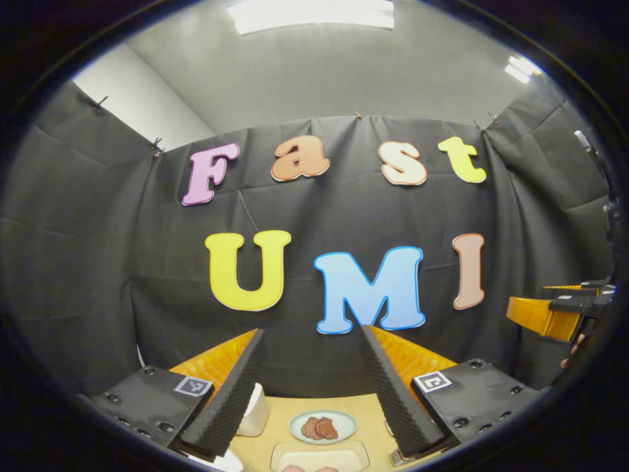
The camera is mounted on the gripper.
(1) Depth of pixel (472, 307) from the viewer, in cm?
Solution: 54.8 cm
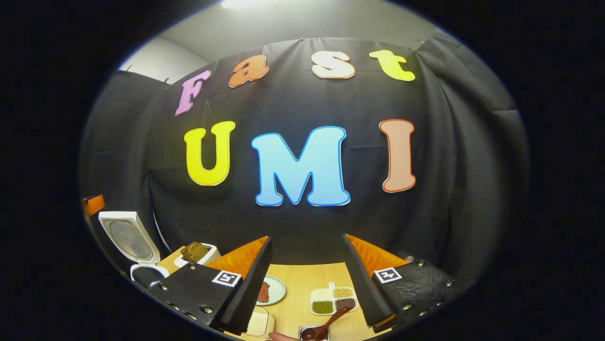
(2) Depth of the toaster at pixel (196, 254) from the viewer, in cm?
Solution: 36.0 cm
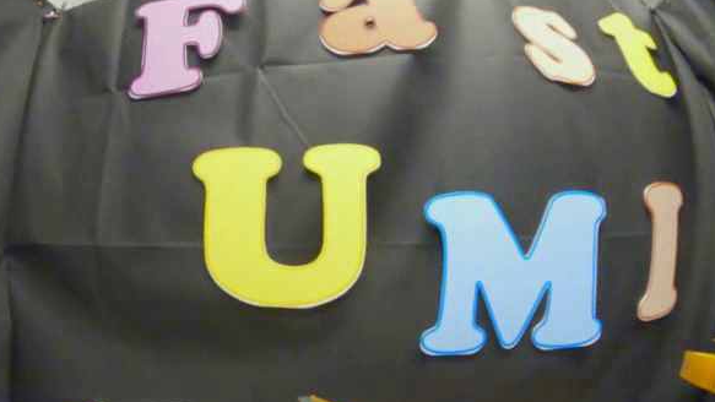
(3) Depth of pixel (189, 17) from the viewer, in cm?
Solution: 81.7 cm
